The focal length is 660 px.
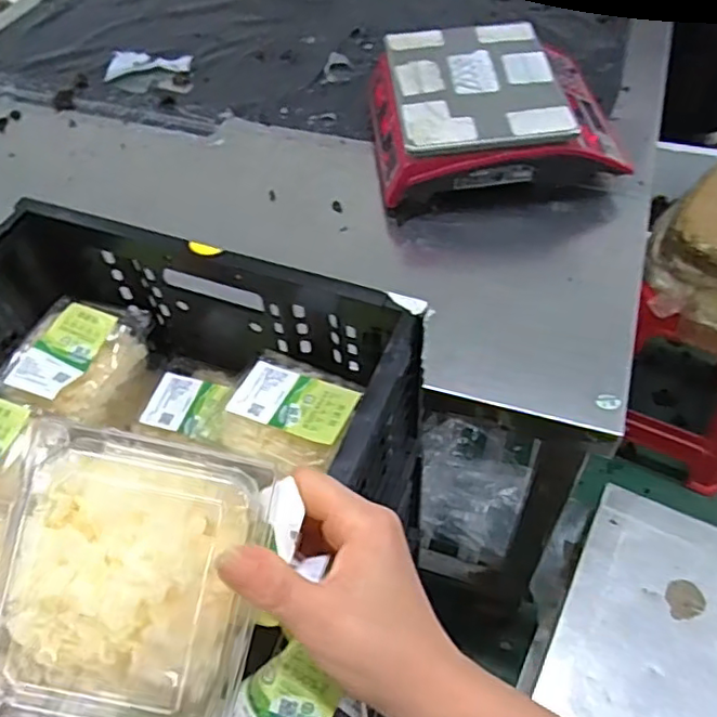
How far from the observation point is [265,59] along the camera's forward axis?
3.767 feet

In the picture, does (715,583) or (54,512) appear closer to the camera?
(54,512)

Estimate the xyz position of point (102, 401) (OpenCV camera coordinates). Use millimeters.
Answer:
(-234, 39, 600)

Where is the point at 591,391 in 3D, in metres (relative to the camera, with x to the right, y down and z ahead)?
(0.254, 0.036, 0.716)

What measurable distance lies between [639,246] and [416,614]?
2.226 feet

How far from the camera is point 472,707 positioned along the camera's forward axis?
0.29 m

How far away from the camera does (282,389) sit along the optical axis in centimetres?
57.1

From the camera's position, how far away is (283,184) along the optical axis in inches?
37.17

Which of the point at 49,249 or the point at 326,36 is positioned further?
the point at 326,36

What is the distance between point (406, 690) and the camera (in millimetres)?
281

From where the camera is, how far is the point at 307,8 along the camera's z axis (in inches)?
49.76

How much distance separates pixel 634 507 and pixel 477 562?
0.39m

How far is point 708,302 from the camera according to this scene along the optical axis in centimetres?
115.7

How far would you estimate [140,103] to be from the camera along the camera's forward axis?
1086 millimetres

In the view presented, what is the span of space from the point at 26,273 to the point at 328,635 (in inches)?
19.57

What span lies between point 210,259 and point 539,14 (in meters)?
0.96

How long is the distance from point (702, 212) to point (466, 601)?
85.0 centimetres

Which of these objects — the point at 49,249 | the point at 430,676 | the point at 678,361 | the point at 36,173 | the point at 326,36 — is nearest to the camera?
the point at 430,676

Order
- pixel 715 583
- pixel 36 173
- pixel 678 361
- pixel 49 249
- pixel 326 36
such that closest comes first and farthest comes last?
1. pixel 49 249
2. pixel 715 583
3. pixel 36 173
4. pixel 326 36
5. pixel 678 361

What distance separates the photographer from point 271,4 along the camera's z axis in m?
1.28

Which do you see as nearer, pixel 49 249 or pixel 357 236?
pixel 49 249

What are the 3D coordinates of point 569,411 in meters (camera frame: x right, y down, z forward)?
(0.226, 0.056, 0.705)

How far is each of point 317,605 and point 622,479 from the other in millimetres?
1353
